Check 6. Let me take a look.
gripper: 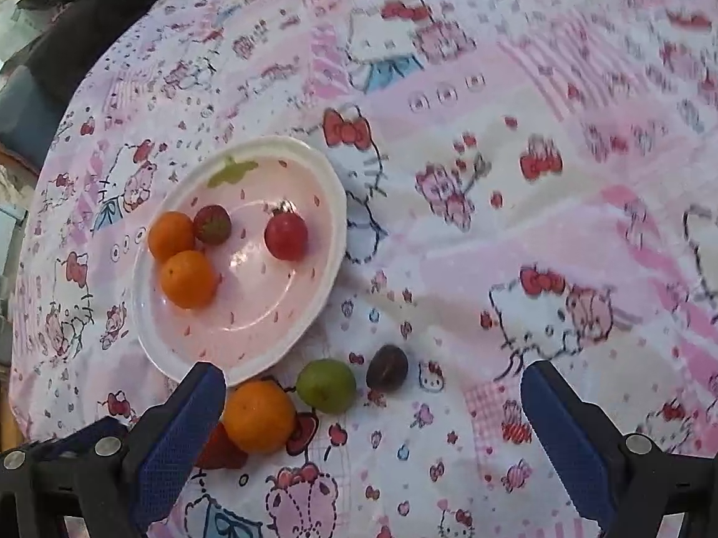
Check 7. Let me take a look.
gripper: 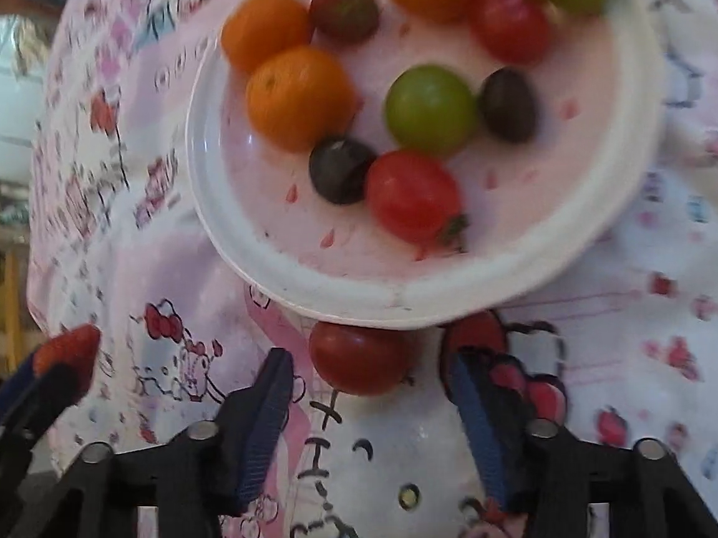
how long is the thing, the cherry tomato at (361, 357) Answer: 0.035m
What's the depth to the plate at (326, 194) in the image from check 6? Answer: 0.259m
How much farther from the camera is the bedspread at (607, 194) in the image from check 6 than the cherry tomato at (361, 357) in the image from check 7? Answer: 0.071m
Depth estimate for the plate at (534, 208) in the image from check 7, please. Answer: 0.110m
